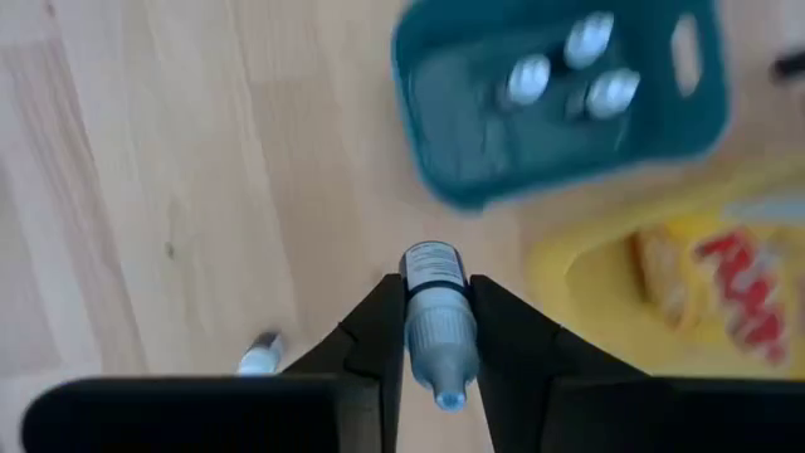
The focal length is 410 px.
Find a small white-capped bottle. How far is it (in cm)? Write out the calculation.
Location: (601, 101)
Endpoints: (594, 81), (616, 114)
Size in pixels = √((616 − 594)² + (114 − 81)²) = 40 px
Physical size ≈ 2.1 cm
Depth = focal length × physical size / size in pixels = 410 × 2.1 / 40 = 21.5 cm
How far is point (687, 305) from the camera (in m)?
0.207
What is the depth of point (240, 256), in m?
0.240
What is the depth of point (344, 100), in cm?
23.7
